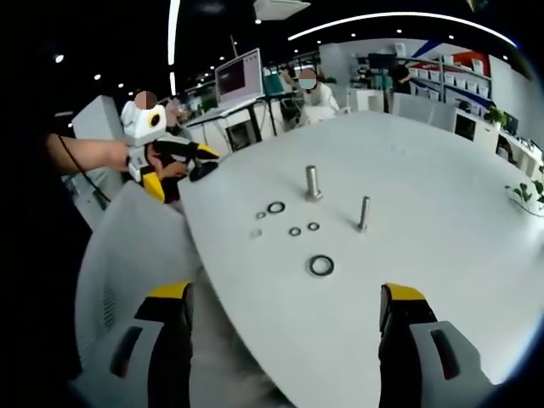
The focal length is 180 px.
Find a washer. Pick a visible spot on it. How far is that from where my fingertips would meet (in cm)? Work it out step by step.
Where the fingertips would meet: pixel (283, 290), depth ≈ 12.5 cm
Washer: pixel (316, 258), depth ≈ 23.6 cm
Forward = object depth - fingertip depth = 23.6 - 12.5 = 11.1 cm
Right of the fingertips ≈ 4.8 cm
Down from the fingertips ≈ 0.7 cm
Straight-line distance = √(forward² + right² + down²) = √(11.1² + 4.8² + 0.7²) = 12.1 cm
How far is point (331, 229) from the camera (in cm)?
27.0
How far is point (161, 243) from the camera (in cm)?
27.9
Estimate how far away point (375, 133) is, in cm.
58.1
